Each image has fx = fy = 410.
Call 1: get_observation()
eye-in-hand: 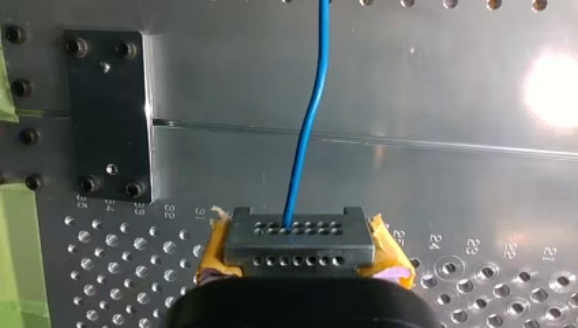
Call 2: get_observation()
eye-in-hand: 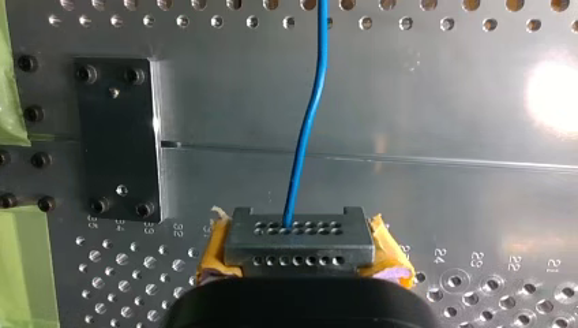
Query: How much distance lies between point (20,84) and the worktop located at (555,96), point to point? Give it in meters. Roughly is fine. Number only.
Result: 0.30
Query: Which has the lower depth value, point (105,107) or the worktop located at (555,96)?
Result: worktop located at (555,96)
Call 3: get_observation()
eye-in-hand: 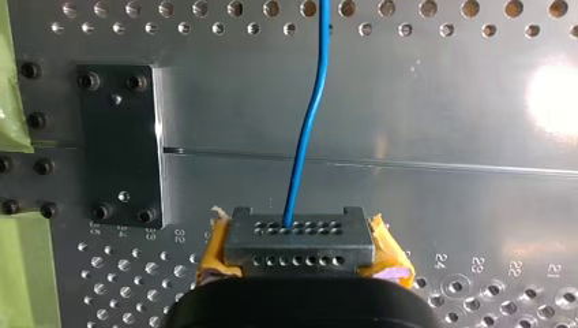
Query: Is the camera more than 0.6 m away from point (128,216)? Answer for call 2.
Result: No.
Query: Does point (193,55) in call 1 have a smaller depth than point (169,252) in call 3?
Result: Yes.
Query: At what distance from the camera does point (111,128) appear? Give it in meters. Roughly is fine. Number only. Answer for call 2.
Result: 0.25
